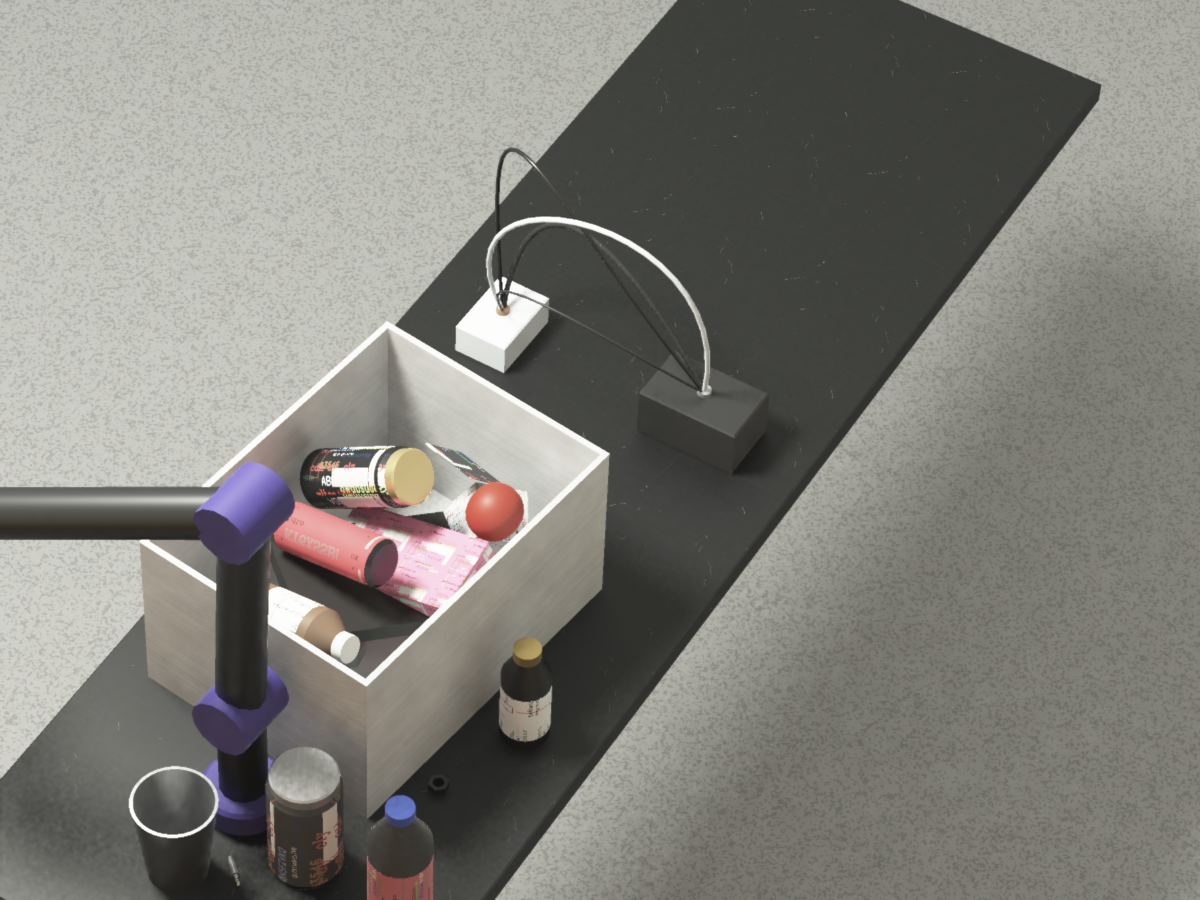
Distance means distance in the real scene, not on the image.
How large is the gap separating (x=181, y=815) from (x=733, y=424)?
2.585ft

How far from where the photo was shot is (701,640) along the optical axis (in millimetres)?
5933

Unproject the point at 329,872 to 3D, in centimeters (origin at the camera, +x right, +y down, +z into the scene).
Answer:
(-27.5, 43.0, 456.2)

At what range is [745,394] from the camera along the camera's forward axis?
16.276 ft

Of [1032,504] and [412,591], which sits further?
[1032,504]

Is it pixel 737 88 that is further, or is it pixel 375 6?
pixel 375 6

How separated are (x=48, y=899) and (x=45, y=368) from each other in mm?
1773

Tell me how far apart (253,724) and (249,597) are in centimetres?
19.4

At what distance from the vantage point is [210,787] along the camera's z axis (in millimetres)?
4514

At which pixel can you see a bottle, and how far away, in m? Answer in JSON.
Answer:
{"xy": [525, 696], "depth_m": 4.632}

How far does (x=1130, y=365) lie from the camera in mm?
6292

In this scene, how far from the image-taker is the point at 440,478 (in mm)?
4909

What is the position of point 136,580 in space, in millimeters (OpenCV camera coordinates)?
(-618, 174, 5968)

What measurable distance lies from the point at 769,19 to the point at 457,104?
1.208 m

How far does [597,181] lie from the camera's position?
5.264 metres

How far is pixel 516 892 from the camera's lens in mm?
5650

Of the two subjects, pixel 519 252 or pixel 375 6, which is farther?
pixel 375 6

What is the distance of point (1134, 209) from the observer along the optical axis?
21.321 ft
